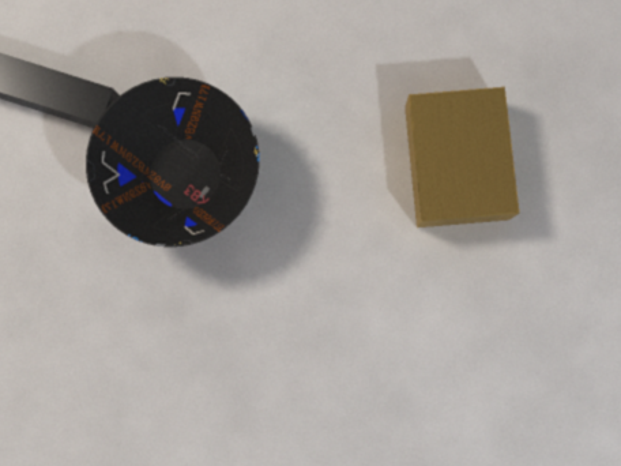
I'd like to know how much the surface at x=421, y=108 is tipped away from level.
About 0 degrees.
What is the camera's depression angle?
About 82 degrees.
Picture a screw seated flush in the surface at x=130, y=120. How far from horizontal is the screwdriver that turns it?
About 36 degrees.
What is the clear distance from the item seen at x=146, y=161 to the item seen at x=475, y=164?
About 3 inches.
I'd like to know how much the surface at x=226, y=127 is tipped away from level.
About 53 degrees.
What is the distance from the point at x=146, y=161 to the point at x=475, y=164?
About 8 inches.
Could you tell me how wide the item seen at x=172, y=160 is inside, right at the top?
About 4 inches.
